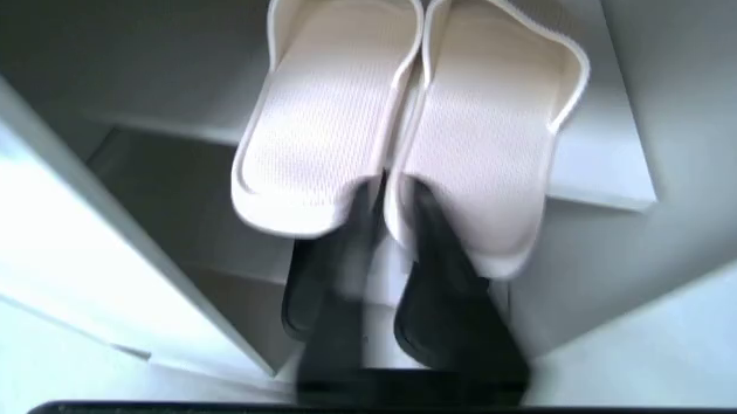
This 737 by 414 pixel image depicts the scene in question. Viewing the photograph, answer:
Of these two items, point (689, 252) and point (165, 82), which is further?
point (165, 82)

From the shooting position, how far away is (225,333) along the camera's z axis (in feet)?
1.257

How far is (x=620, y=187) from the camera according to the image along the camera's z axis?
0.194 metres

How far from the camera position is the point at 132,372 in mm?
713

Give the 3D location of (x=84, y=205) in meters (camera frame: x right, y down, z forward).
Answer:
(-0.138, -0.001, 0.184)

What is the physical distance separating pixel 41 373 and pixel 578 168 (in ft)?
3.081

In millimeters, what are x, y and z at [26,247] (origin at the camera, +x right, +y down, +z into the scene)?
(-215, 25, 238)

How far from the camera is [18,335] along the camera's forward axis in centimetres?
74.0

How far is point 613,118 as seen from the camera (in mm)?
218

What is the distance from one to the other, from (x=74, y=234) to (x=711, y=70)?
0.314 m

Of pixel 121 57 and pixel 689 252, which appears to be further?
pixel 121 57

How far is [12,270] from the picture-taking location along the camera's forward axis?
11.53 inches

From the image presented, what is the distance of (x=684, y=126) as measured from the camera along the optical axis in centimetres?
16.8

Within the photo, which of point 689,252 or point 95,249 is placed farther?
point 95,249

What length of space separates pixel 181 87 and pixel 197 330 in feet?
0.855

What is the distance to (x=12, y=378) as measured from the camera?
27.63 inches

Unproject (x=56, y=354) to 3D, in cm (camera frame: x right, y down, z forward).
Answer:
(-59.6, 28.3, 72.4)

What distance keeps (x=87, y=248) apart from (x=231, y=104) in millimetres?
118

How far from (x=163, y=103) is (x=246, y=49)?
0.210 ft

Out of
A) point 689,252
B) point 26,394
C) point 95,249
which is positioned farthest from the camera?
point 26,394

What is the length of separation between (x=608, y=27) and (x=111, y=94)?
31.9cm

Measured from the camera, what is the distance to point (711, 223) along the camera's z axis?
146mm

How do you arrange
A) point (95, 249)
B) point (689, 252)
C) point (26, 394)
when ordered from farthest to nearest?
1. point (26, 394)
2. point (95, 249)
3. point (689, 252)
